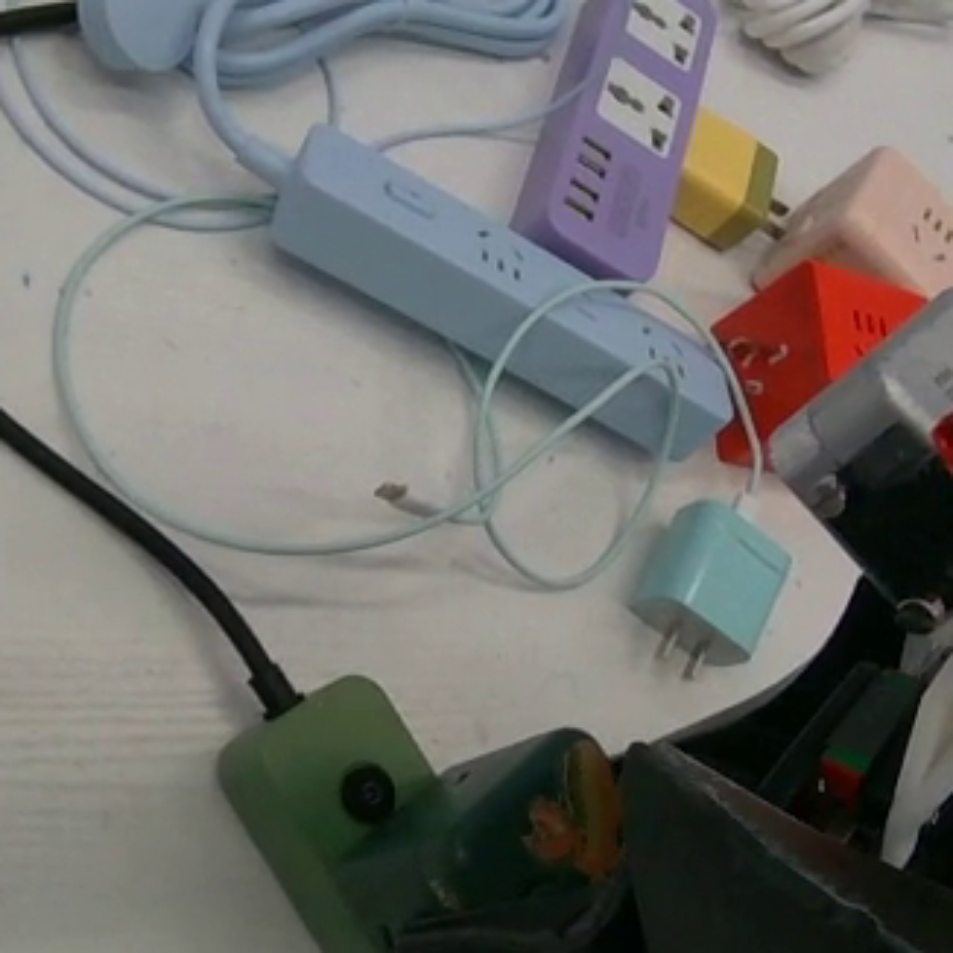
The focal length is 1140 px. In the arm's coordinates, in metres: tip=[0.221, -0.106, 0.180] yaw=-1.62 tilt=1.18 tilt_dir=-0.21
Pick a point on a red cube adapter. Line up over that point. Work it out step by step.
Red cube adapter: pixel (817, 320)
Going straight down, the gripper lands at: (69, 855)
Error right in the picture ≈ 0.239 m
Error up in the picture ≈ 0.188 m
Picture right, in the arm's axes = (cos(yaw), sin(yaw)) = (cos(-1.62), sin(-1.62)) = (-0.049, -0.999)
Picture up, in the arm's axes = (-sin(yaw), cos(yaw)) = (0.999, -0.049)
Move = error right · picture right + error up · picture up = 0.239 · (-0.049, -0.999) + 0.188 · (0.999, -0.049) = (0.176, -0.248) m
Goal = tip + move = (0.221, -0.106) + (0.176, -0.248) = (0.397, -0.354) m
Distance to move = √(0.176² + (-0.248)²) = 0.304 m
Lined up before moving (within 0.02 m)? 0.304 ≥ 0.02, so no
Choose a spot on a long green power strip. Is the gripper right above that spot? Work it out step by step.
Long green power strip: pixel (285, 770)
Going straight down, the gripper lands at: (69, 855)
Error right in the picture ≈ 0.051 m
Error up in the picture ≈ 0.022 m
Picture right, in the arm's axes = (cos(yaw), sin(yaw)) = (cos(-1.62), sin(-1.62)) = (-0.049, -0.999)
Picture up, in the arm's axes = (-sin(yaw), cos(yaw)) = (0.999, -0.049)
Move = error right · picture right + error up · picture up = 0.051 · (-0.049, -0.999) + 0.022 · (0.999, -0.049) = (0.019, -0.052) m
Goal = tip + move = (0.221, -0.106) + (0.019, -0.052) = (0.240, -0.158) m
Distance to move = √(0.019² + (-0.052)²) = 0.055 m
Lined up (within 0.02 m)? 0.055 ≥ 0.02, so no
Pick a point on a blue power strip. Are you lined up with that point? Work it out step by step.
Blue power strip: pixel (355, 214)
Going straight down, the gripper lands at: (69, 855)
Error right in the picture ≈ 0.067 m
Error up in the picture ≈ 0.193 m
Picture right, in the arm's axes = (cos(yaw), sin(yaw)) = (cos(-1.62), sin(-1.62)) = (-0.049, -0.999)
Picture up, in the arm's axes = (-sin(yaw), cos(yaw)) = (0.999, -0.049)
Move = error right · picture right + error up · picture up = 0.067 · (-0.049, -0.999) + 0.193 · (0.999, -0.049) = (0.190, -0.076) m
Goal = tip + move = (0.221, -0.106) + (0.190, -0.076) = (0.411, -0.182) m
Distance to move = √(0.190² + (-0.076)²) = 0.205 m
Lined up (within 0.02 m)? 0.205 ≥ 0.02, so no
